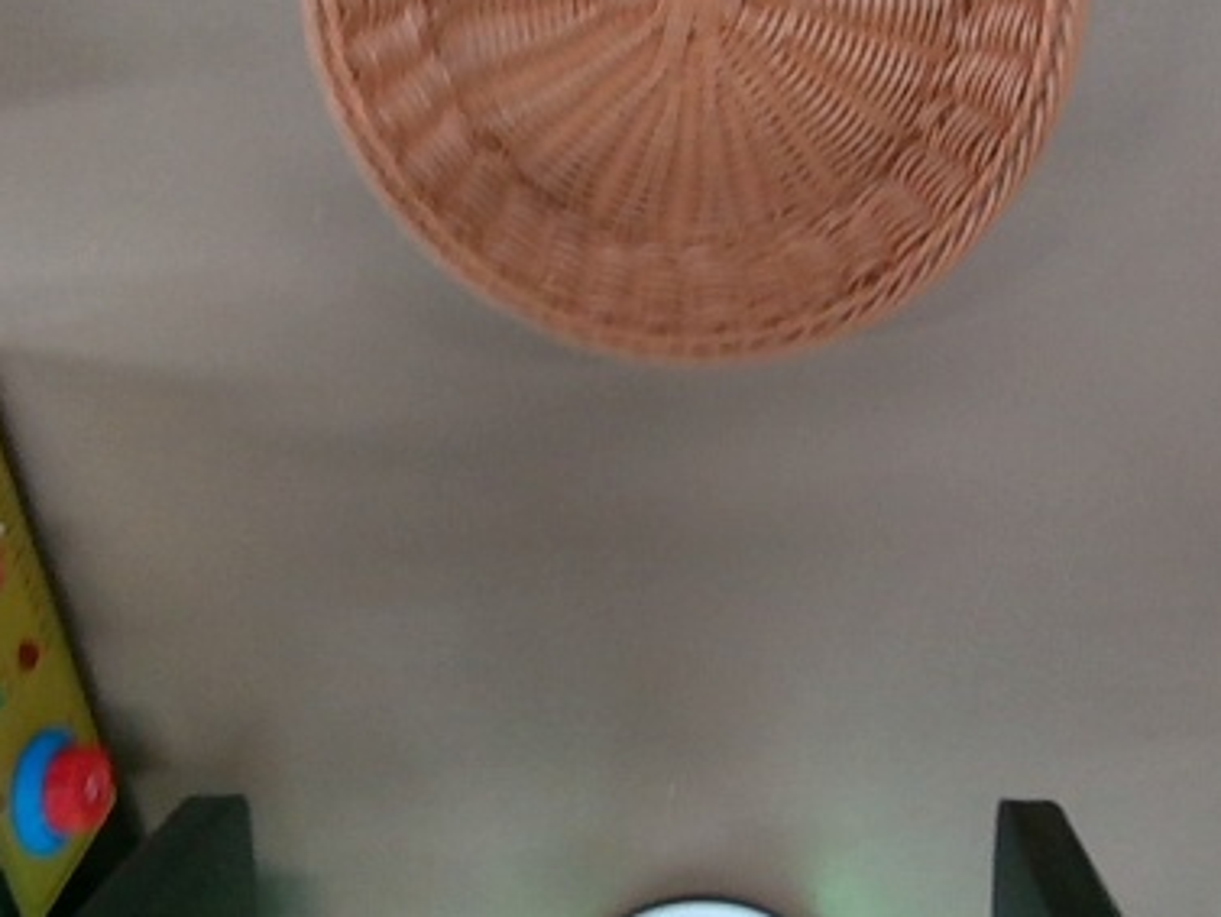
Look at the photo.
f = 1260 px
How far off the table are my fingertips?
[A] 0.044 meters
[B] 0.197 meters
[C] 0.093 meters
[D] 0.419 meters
[D]
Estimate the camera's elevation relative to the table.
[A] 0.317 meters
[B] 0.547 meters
[B]
